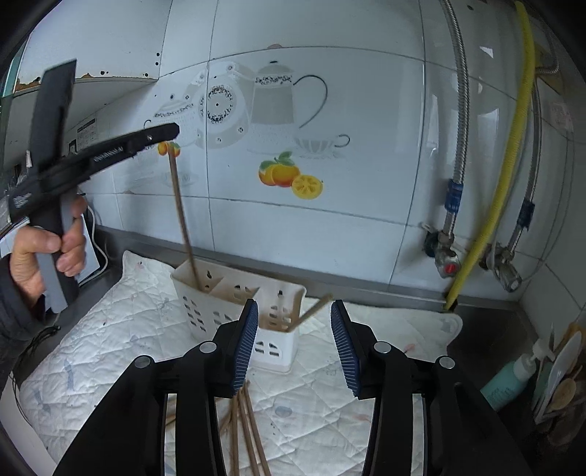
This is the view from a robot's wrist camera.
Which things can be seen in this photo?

A white slotted holder, sticks, a quilted mat, a teal bottle, utensils, hoses, a tiled wall, a hand and black grippers.

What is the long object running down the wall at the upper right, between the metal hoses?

A yellow hose or pipe

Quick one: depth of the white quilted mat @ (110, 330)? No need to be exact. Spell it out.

Thirty-three centimetres.

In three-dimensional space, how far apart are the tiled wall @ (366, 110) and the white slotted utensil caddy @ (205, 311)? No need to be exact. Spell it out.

Thirty-five centimetres.

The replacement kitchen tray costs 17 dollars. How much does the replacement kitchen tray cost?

17 dollars

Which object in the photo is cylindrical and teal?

A bottle

